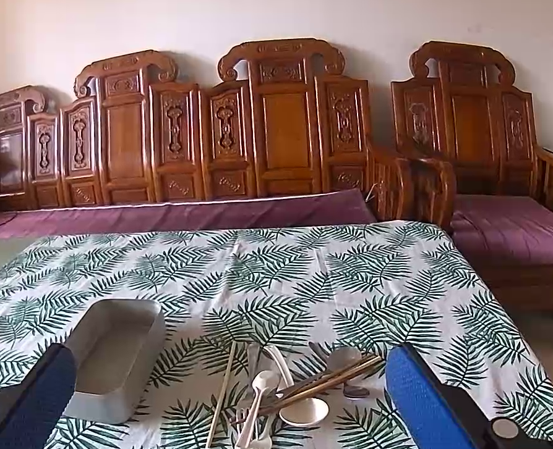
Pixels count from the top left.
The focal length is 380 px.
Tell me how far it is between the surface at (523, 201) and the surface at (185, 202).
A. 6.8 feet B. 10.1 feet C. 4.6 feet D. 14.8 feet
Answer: C.
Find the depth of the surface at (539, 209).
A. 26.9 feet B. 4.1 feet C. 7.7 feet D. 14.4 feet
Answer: B.
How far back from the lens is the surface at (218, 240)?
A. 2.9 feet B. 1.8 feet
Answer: A.
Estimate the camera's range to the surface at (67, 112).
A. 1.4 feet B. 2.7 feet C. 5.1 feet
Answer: C.
